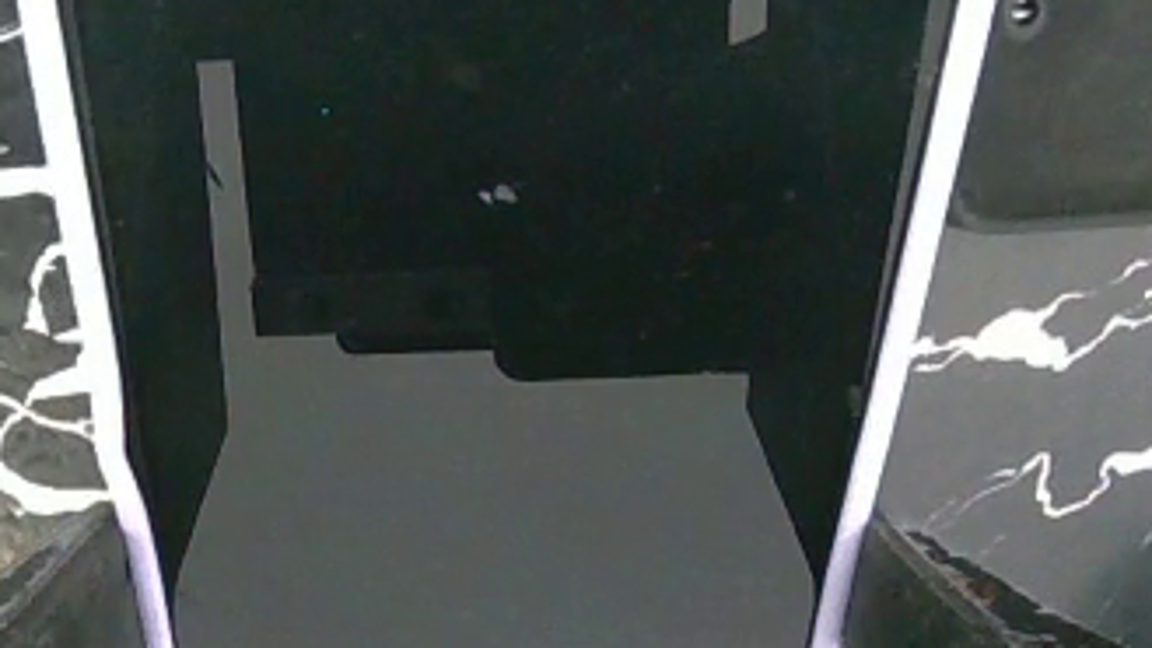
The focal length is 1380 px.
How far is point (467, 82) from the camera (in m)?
0.109
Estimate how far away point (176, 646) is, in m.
0.144
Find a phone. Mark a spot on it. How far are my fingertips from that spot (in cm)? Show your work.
Where the fingertips would meet: pixel (498, 533), depth ≈ 14.9 cm
Phone: pixel (505, 75), depth ≈ 10.9 cm
Ahead = object depth - fingertip depth = 10.9 - 14.9 = -4.0 cm
Right of the fingertips ≈ 0.1 cm
Down from the fingertips ≈ -4.1 cm
Total distance = √(ahead² + right² + down²) = √((-4.0)² + 0.1² + (-4.1)²) = 5.7 cm
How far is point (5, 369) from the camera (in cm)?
21.4
